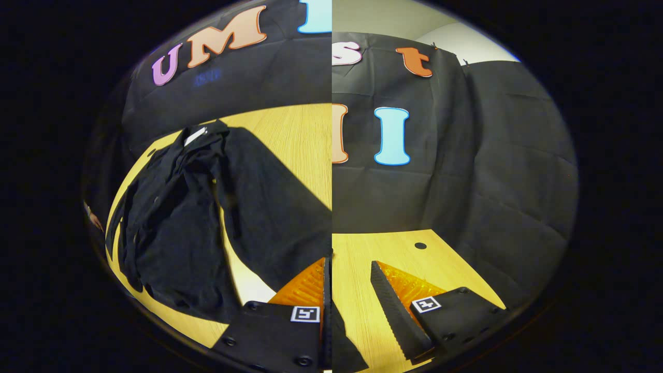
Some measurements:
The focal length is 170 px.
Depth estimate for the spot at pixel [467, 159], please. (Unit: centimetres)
66.2
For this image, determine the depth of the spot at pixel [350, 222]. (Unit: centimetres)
78.1
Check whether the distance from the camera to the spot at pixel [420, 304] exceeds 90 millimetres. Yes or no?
No
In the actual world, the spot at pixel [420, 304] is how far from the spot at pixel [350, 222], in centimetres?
72.9
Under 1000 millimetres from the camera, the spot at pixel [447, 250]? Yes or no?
Yes
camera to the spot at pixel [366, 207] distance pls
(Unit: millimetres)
760
